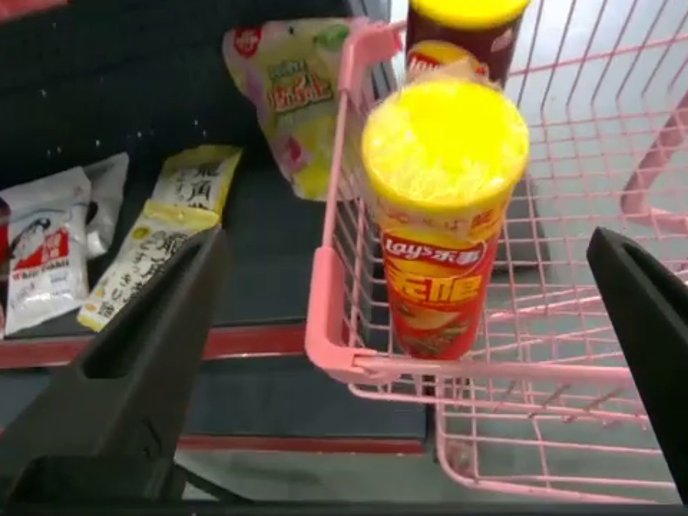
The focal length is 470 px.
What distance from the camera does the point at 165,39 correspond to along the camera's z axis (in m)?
0.566

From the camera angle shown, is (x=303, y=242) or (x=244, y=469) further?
(x=244, y=469)

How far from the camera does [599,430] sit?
838 millimetres

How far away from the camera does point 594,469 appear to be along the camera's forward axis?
79.9cm

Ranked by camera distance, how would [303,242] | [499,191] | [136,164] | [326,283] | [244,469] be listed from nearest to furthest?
[499,191]
[326,283]
[303,242]
[136,164]
[244,469]

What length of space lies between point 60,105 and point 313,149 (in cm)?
38.7

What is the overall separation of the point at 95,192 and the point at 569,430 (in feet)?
2.930

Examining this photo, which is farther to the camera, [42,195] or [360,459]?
[360,459]

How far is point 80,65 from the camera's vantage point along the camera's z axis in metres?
0.612

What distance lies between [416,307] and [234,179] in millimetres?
466

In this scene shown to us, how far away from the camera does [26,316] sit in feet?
2.137

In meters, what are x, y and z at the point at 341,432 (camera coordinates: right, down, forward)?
(-0.003, 0.315, 0.846)

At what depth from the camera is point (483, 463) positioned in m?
0.851

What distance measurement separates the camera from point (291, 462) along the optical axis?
96.2 centimetres

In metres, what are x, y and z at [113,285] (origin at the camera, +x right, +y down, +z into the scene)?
(-0.289, 0.036, 0.608)

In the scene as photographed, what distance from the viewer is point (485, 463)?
2.793ft

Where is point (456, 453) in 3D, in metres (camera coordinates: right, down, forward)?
(0.187, 0.325, 0.767)

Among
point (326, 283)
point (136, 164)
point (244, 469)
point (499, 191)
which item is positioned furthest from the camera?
point (244, 469)

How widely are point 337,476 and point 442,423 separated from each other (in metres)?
0.261

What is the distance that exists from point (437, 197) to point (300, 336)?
1.253 ft

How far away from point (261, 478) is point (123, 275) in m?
0.568

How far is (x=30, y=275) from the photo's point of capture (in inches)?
25.81

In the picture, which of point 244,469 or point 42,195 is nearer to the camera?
point 42,195
